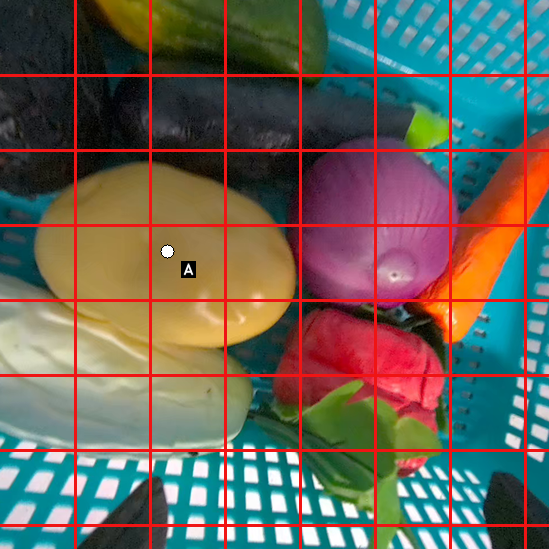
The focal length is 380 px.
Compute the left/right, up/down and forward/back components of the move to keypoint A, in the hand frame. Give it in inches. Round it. 2in left / 1in up / 2in forward
